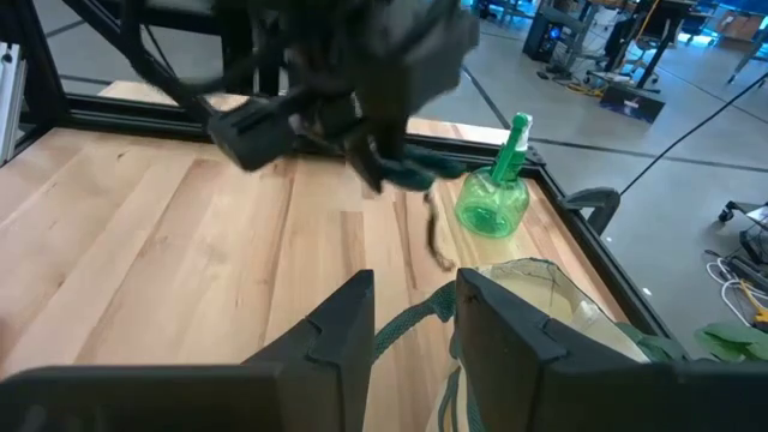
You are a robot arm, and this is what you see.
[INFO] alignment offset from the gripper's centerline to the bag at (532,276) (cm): 8.9 right and 7.1 down
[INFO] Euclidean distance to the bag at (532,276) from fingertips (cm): 17.4
